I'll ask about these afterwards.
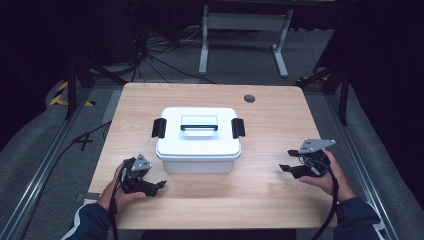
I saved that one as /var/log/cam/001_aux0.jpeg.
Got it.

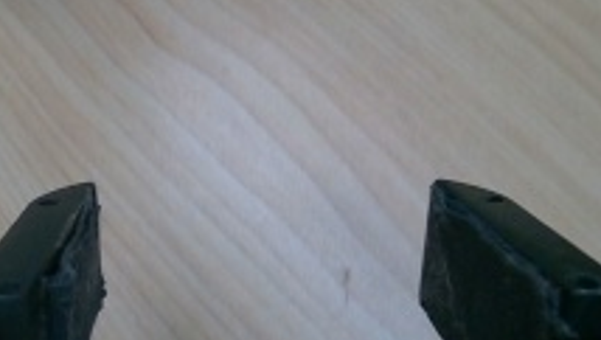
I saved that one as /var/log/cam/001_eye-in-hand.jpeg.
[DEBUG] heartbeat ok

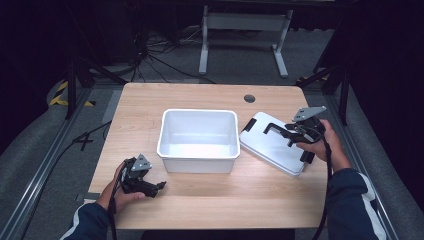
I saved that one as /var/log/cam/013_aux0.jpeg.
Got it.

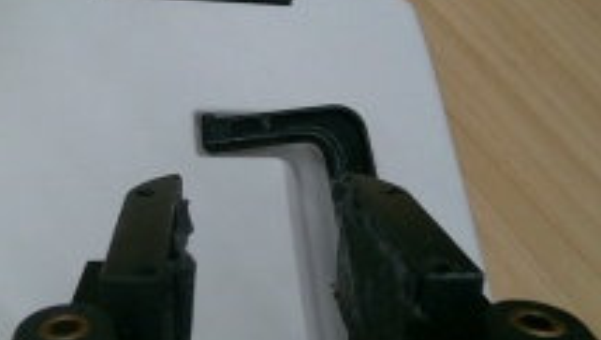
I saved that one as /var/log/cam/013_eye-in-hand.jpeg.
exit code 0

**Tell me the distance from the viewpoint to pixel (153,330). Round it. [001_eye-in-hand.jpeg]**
Roughly 16cm.

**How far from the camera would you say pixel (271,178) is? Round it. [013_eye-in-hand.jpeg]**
Roughly 19cm.

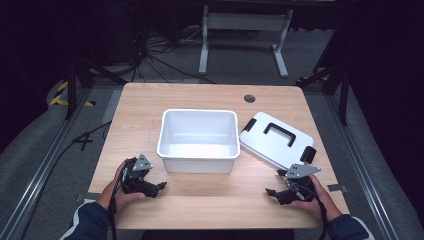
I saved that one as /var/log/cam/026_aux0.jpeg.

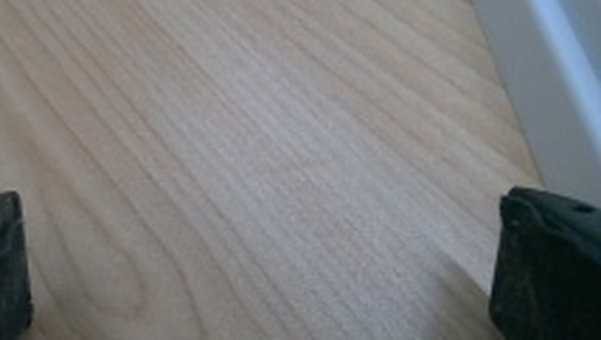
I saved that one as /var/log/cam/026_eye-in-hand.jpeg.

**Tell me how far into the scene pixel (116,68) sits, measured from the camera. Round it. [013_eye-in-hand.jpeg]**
Roughly 19cm.

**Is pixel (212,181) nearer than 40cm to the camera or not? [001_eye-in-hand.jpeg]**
Yes.

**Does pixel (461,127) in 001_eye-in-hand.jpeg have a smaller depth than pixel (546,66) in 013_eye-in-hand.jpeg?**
Yes.

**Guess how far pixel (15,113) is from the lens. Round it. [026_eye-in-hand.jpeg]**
Roughly 12cm.

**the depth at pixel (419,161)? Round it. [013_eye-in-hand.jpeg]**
Roughly 22cm.

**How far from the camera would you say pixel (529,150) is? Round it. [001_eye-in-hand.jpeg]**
Roughly 21cm.

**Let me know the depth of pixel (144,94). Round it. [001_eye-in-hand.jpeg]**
Roughly 19cm.

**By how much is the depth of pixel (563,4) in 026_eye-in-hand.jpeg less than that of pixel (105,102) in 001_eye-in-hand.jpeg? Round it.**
6cm.

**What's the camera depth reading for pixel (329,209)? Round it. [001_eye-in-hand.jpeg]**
Roughly 18cm.

